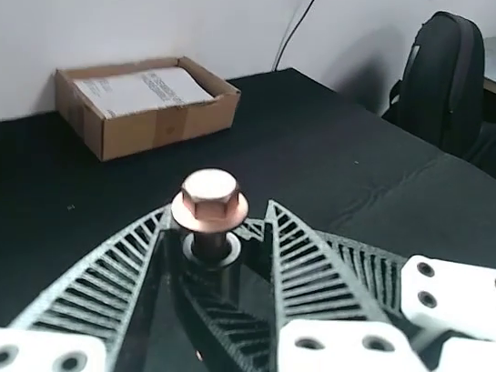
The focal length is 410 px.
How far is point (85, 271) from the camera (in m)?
0.094
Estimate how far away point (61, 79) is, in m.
0.443
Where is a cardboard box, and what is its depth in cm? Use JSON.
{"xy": [122, 135], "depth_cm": 40.5}
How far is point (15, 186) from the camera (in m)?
0.345
